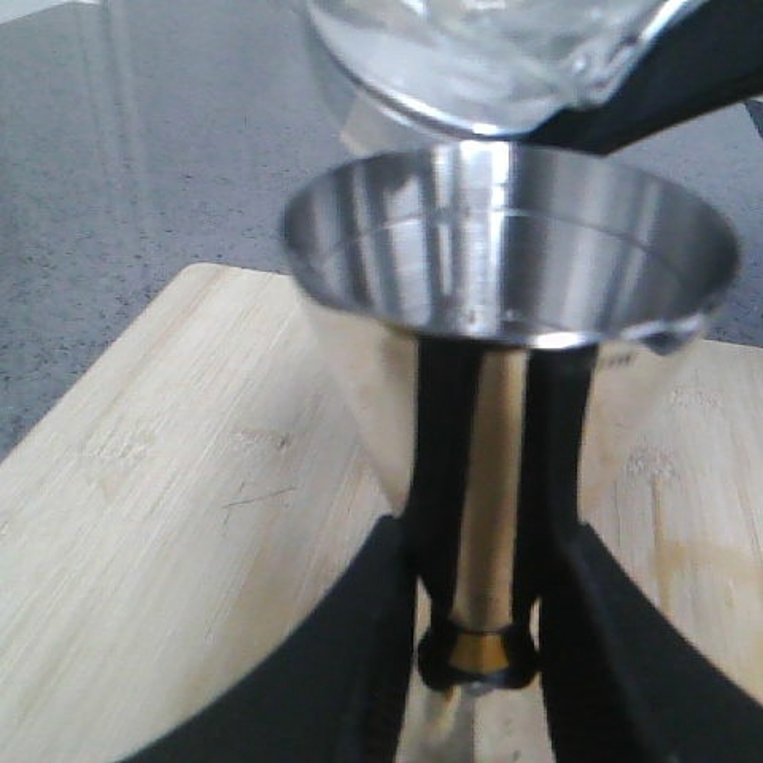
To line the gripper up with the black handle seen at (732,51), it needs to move 0.03 meters right.
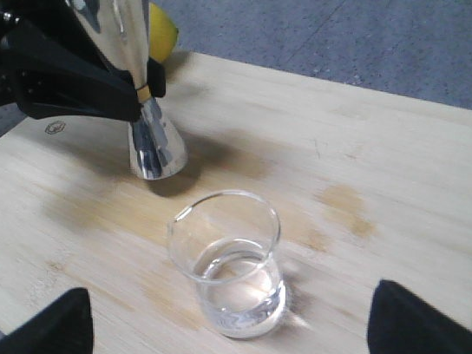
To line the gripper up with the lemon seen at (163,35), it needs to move 0.06 meters left.
